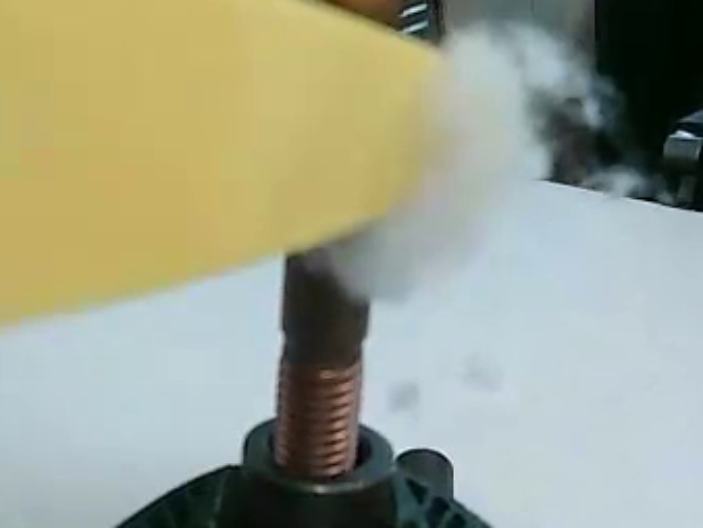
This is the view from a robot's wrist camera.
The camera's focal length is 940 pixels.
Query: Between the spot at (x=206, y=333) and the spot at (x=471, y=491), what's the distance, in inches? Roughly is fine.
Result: 5in
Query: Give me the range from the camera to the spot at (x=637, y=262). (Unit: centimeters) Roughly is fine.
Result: 42cm
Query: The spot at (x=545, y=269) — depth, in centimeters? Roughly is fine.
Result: 42cm
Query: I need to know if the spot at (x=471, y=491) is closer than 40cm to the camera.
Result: Yes
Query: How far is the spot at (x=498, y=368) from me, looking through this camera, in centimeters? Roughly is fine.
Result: 34cm
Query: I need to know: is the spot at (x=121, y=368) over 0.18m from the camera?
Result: Yes
